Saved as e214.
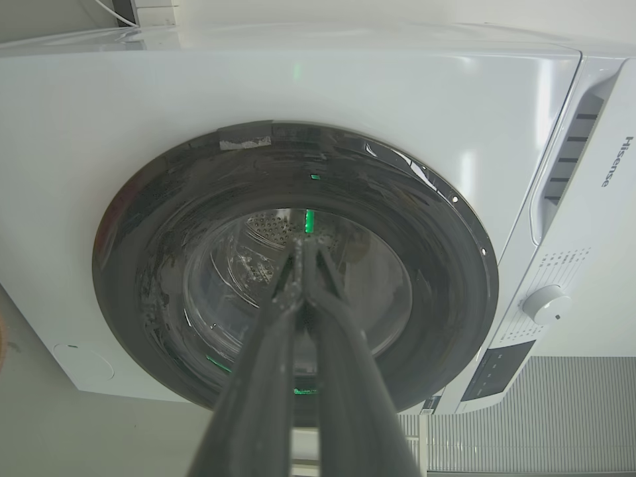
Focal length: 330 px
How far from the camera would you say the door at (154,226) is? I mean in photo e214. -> 34.8 centimeters
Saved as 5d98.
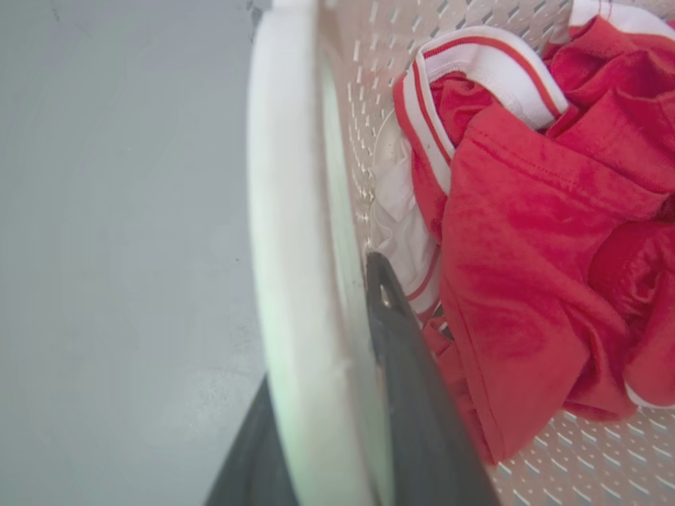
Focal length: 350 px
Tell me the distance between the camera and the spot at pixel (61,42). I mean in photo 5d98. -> 25.6 centimeters
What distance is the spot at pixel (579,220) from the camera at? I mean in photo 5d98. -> 15.3 centimeters
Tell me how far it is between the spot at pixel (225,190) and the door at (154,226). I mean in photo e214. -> 9.3 centimeters
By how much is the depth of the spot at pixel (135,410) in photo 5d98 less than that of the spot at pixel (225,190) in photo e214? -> 6.3 centimeters
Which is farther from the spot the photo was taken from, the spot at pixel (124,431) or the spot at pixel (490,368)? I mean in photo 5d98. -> The spot at pixel (124,431)
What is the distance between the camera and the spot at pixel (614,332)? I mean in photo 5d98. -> 14.6 centimeters
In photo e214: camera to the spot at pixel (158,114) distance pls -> 30.7 centimeters
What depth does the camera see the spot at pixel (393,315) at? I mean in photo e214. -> 45.3 centimeters
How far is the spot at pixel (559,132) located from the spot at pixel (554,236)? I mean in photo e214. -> 14.0 centimeters
